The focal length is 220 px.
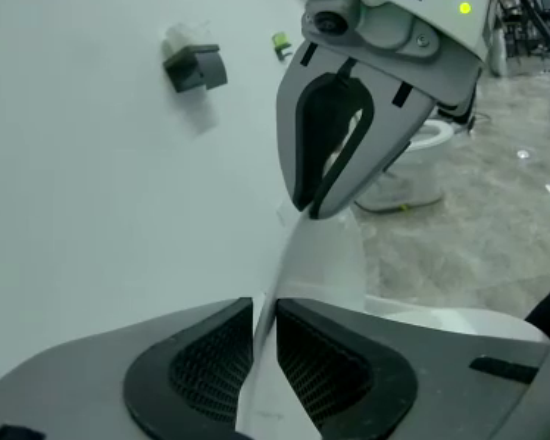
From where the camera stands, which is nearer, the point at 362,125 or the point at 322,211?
the point at 362,125

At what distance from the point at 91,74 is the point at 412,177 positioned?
142.9cm

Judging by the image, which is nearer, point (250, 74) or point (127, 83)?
point (127, 83)

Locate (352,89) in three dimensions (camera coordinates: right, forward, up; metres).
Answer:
(0.050, 0.123, 0.082)

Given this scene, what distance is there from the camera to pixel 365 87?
111 millimetres

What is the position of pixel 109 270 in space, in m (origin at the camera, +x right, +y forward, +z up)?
(-0.321, 0.374, -0.107)

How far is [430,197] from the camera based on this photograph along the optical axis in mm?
1146

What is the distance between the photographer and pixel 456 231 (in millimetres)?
950

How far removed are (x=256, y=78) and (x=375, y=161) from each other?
1.121 metres

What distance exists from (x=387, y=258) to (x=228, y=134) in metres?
0.917

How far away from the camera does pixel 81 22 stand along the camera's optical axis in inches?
10.74

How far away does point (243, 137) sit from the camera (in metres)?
0.843

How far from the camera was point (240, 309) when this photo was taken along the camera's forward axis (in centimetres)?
10.1

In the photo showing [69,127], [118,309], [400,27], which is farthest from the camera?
[118,309]

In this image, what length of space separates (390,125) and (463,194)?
55.86 inches

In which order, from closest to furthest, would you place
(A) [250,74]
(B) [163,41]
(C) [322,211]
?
(C) [322,211] → (B) [163,41] → (A) [250,74]

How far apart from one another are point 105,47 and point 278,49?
4.335 ft

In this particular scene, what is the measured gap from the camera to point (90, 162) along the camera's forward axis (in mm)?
344

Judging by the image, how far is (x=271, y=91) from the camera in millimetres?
1134

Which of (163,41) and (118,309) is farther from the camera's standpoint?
(163,41)

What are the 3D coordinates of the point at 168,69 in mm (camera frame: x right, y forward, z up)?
(-302, 505, 422)

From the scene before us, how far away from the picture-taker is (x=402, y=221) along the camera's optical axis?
1.163m

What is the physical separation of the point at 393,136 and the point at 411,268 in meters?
1.034
